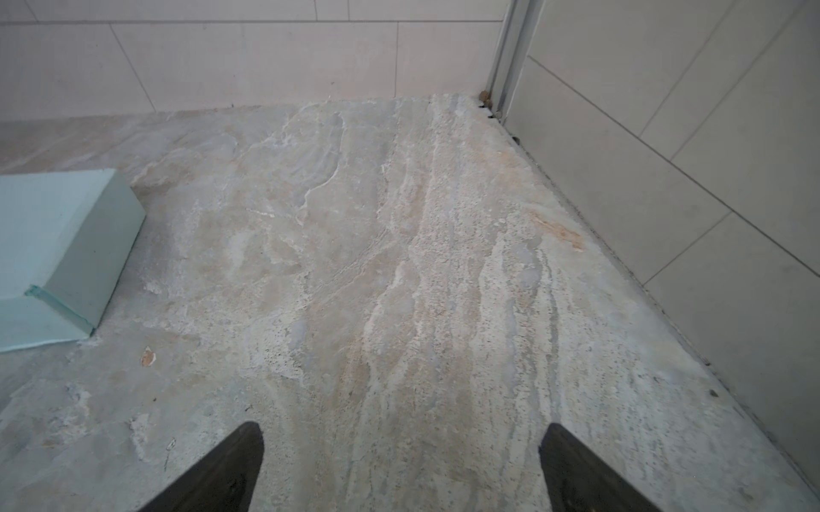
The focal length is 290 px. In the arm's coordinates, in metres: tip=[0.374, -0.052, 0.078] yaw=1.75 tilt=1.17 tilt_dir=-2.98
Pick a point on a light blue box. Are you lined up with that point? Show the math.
Light blue box: pixel (72, 217)
Going straight down, the gripper lands at: (386, 475)
Gap right in the picture ≈ -0.197 m
Gap up in the picture ≈ 0.120 m
Picture right, in the arm's axes = (cos(yaw), sin(yaw)) = (cos(1.75), sin(1.75)) = (-0.178, 0.984)
Picture up, in the arm's axes = (-sin(yaw), cos(yaw)) = (-0.984, -0.178)
Move = gap right × picture right + gap up × picture up = -0.197 × (-0.178, 0.984) + 0.120 × (-0.984, -0.178) = (-0.083, -0.215) m
New position = tip + move = (0.374, -0.052) + (-0.083, -0.215) = (0.291, -0.267) m
Distance to move = √((-0.083)² + (-0.215)²) = 0.230 m
Lined up (within 0.02 m)? 0.230 ≥ 0.02, so no
